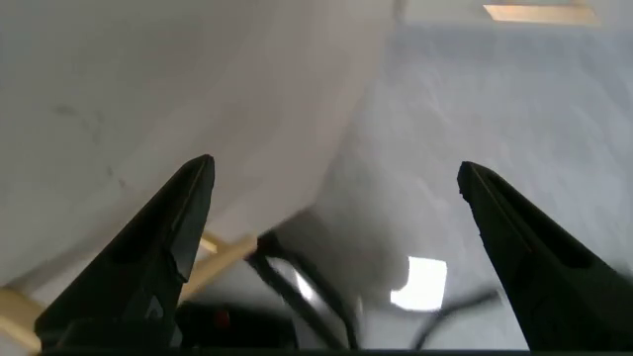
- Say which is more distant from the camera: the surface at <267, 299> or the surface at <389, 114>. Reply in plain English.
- Comparing the surface at <389, 114> and the surface at <267, 299>, the more distant object is the surface at <389, 114>.
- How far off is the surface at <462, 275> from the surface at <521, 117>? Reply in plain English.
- The distance from the surface at <521, 117> to the surface at <462, 275> is 13.5 inches.
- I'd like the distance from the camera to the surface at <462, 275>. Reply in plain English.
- Looking through the camera, the surface at <462, 275> is about 26.2 inches away.
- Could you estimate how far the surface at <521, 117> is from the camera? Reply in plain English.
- The surface at <521, 117> appears at a camera distance of 25.5 inches.
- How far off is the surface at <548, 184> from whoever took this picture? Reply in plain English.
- The surface at <548, 184> appears at a camera distance of 25.4 inches.
